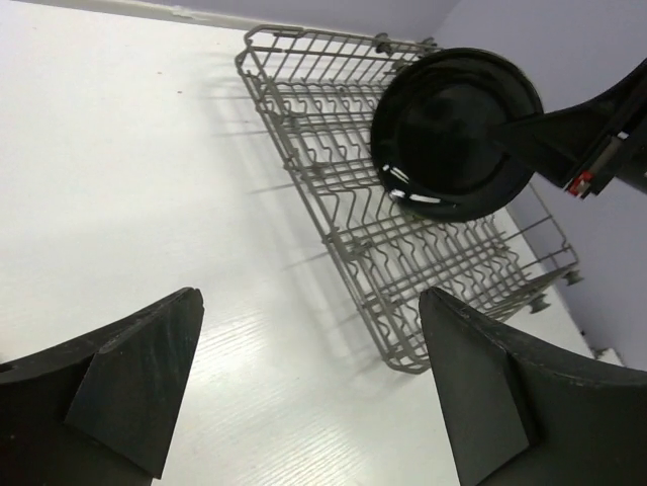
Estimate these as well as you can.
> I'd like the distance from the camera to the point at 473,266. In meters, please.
0.622 m
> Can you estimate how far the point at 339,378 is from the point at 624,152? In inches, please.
12.9 in
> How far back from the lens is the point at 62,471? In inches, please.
2.9 in
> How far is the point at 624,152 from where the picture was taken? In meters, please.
0.273 m
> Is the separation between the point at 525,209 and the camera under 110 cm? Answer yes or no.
yes
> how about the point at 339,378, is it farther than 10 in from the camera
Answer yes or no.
yes
